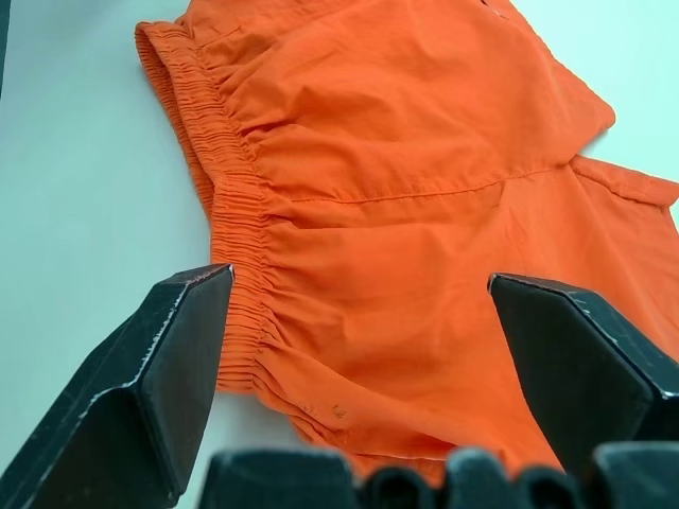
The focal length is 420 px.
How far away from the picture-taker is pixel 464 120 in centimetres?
27.9

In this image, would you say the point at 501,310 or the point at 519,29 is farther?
the point at 519,29

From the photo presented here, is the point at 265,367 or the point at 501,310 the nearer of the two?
the point at 501,310

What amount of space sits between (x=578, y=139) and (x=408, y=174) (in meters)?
0.148

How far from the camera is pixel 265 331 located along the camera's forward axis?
0.183 m

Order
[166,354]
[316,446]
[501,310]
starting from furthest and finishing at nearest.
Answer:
[316,446] > [501,310] > [166,354]

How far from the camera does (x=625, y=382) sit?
0.197ft

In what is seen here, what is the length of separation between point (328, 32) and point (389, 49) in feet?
0.144

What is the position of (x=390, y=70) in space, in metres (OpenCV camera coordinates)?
(0.038, -0.121, 0.275)

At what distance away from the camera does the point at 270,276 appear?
0.194 meters

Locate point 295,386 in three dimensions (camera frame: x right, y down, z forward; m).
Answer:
(-0.015, 0.053, 0.168)

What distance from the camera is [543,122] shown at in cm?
28.9

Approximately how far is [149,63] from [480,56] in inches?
8.86

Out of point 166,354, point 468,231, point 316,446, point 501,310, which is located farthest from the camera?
point 468,231

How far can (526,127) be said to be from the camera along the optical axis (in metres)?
0.287

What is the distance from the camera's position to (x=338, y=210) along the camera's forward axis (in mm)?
228

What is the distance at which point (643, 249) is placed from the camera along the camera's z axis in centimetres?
26.0

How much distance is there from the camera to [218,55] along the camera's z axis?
0.252 metres

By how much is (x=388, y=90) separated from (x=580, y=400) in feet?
0.761

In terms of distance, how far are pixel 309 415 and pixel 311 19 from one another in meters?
0.241

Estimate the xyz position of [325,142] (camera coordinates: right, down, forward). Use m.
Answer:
(-0.005, -0.064, 0.239)

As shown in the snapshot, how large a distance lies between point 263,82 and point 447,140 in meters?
0.120

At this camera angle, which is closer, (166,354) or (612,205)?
(166,354)
